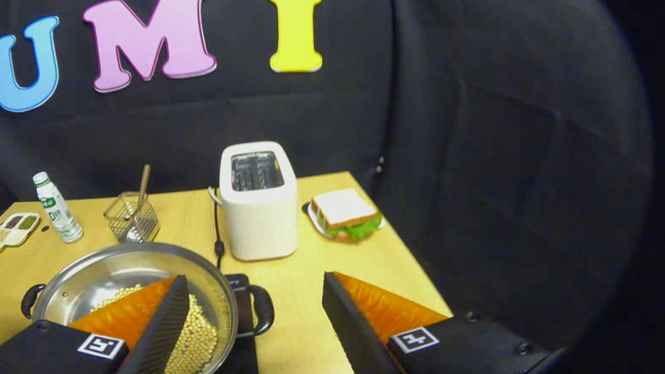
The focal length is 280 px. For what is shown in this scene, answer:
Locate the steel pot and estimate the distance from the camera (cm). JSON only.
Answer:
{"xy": [107, 272], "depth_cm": 27.9}

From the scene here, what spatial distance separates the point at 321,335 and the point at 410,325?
318 millimetres

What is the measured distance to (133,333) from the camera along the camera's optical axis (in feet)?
0.220

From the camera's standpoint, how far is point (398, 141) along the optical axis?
98.7cm

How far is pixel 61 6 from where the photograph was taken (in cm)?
28.9

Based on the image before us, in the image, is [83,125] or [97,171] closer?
[83,125]

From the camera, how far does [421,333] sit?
0.263ft

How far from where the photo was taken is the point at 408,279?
447 millimetres

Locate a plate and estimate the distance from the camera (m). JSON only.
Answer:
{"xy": [317, 225], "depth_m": 0.552}

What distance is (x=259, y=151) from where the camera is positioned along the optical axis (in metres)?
0.538

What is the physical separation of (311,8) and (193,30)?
366 mm

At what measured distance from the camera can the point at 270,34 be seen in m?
0.653

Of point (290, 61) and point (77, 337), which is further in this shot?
point (290, 61)

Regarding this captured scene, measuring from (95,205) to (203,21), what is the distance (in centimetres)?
69.7

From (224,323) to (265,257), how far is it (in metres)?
0.213

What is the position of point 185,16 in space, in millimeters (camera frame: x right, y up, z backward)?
(-368, 536, -519)

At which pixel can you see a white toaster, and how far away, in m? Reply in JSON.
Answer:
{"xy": [258, 200], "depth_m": 0.395}

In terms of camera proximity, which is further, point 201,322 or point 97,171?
point 97,171

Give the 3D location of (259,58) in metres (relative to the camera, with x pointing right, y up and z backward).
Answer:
(-0.193, 0.422, -0.681)

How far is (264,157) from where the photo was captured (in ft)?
1.735
